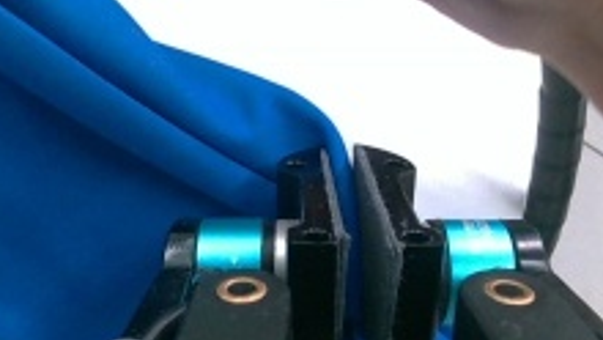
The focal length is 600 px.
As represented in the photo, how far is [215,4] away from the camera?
0.23 metres

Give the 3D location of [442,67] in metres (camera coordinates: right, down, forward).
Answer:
(0.069, -0.050, 0.295)

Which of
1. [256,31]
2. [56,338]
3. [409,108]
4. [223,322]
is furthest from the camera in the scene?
[409,108]

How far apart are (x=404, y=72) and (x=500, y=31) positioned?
0.332 feet

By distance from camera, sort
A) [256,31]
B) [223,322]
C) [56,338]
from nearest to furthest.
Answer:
1. [223,322]
2. [56,338]
3. [256,31]

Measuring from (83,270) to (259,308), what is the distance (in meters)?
0.08

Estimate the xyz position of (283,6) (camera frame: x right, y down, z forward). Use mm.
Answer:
(-8, -68, 252)

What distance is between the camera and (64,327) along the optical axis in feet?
0.44

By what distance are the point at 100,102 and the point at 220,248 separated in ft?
0.21

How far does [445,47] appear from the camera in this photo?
30.6cm

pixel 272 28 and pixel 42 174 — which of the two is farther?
pixel 272 28

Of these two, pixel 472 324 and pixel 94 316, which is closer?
pixel 472 324

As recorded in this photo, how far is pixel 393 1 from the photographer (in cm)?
30.4

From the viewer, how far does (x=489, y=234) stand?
9.0 centimetres

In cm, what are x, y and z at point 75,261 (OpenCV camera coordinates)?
(-5.4, 2.2, 13.9)

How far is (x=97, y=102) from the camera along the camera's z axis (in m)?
0.14

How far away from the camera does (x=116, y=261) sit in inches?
5.59

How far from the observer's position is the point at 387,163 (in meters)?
0.11

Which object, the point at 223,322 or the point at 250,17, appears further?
the point at 250,17

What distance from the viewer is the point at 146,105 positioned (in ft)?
0.47

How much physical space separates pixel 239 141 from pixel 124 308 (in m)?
0.05

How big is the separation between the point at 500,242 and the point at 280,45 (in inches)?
6.47

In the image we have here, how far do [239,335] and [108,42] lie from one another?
0.10 meters
